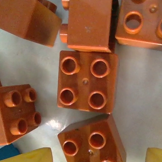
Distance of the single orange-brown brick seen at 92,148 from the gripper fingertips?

0.006 m

